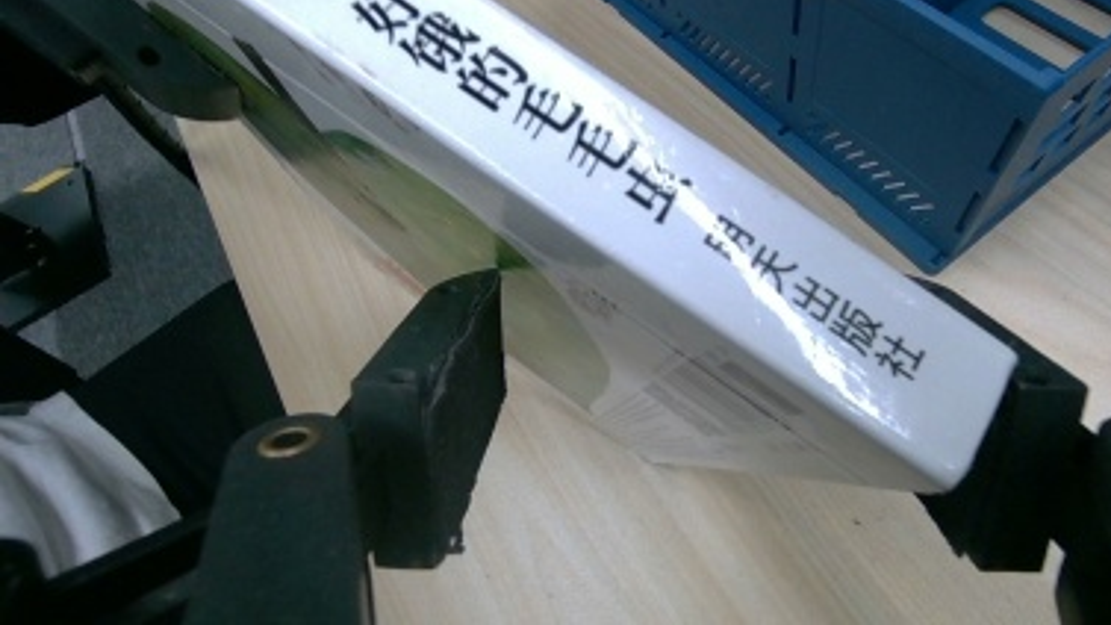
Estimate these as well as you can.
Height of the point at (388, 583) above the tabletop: 0 mm
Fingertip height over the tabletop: 127 mm
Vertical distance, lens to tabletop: 231 mm
